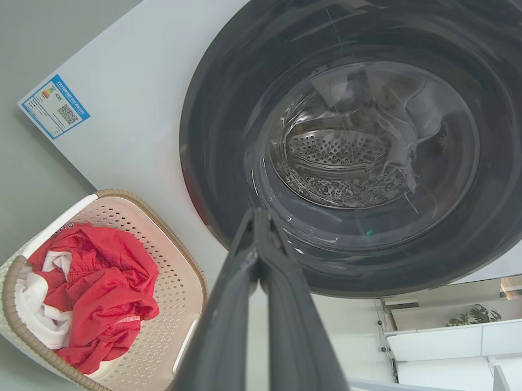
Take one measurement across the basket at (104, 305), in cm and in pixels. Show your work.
Physical size ≈ 25.2 cm
Opposite edges: (45, 367), (174, 234)
Size in pixels = √((174 − 45)² + (367 − 234)²) = 185 px
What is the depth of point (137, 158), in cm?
41.6
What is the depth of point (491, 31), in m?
0.219
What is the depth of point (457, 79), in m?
0.260
